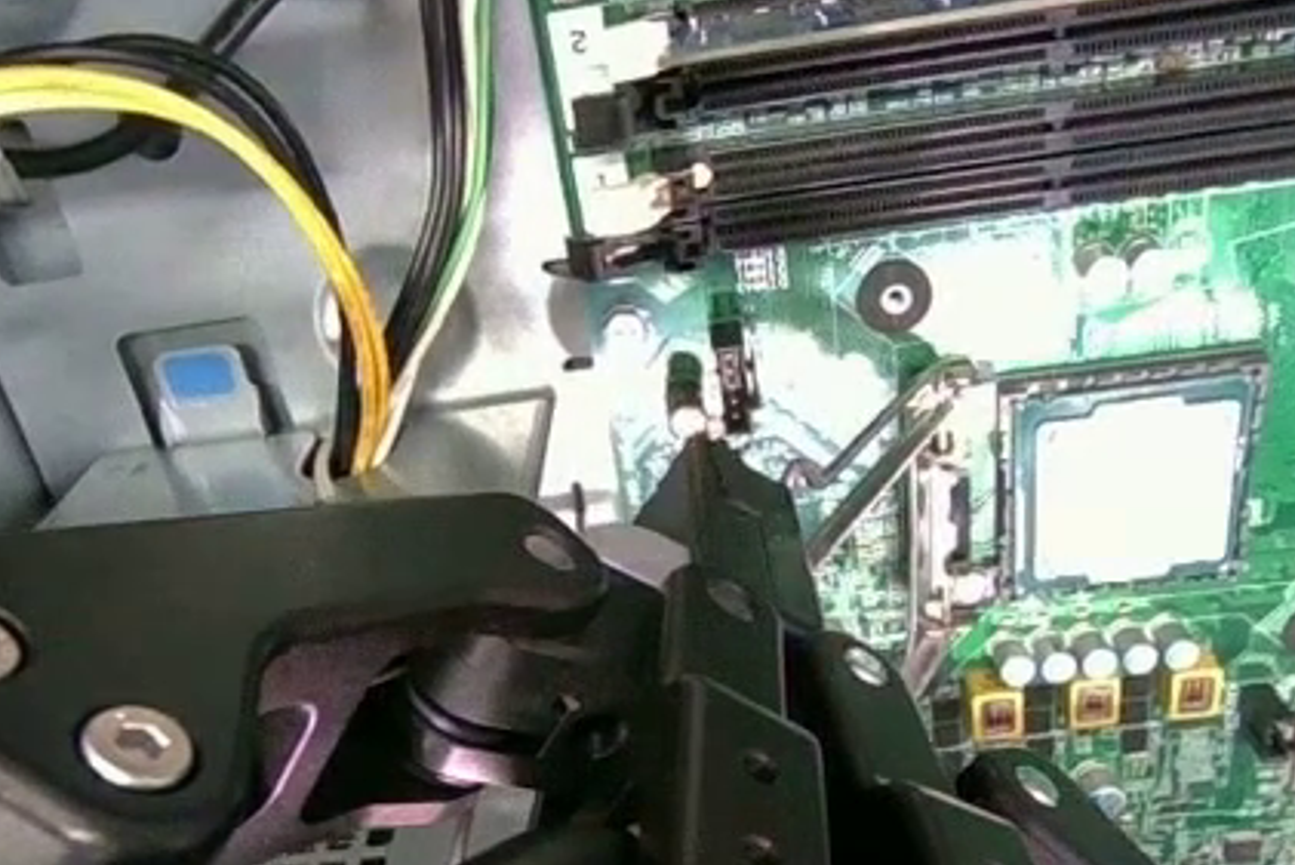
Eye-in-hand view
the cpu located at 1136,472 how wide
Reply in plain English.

The real-world width of the cpu located at 1136,472 is close to 0.038 m.

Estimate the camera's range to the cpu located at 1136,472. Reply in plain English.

The camera sees the cpu located at 1136,472 at a depth of 0.204 m.

